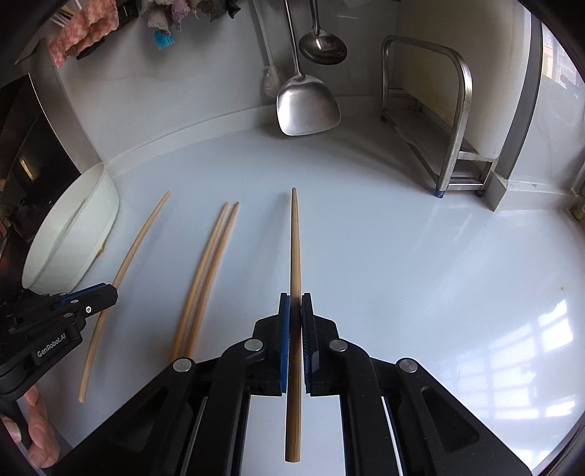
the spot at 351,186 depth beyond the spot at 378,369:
18.0 cm
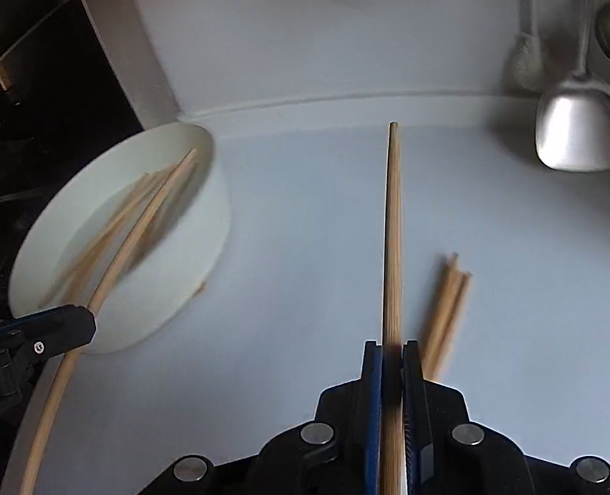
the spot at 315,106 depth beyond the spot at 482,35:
13.5 cm
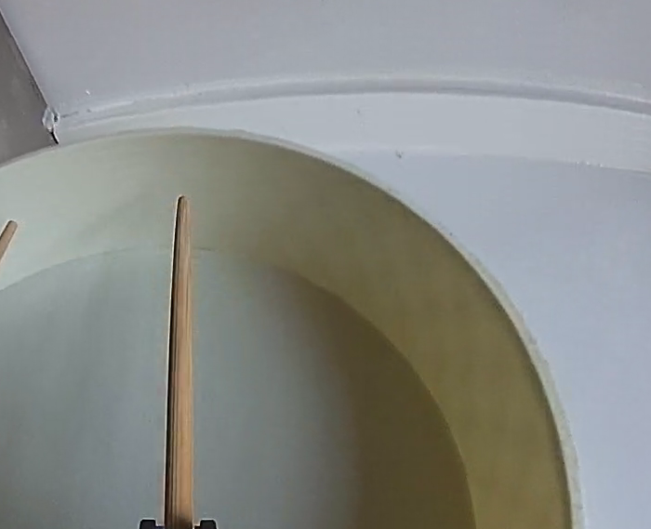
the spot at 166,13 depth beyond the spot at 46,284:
3.7 cm
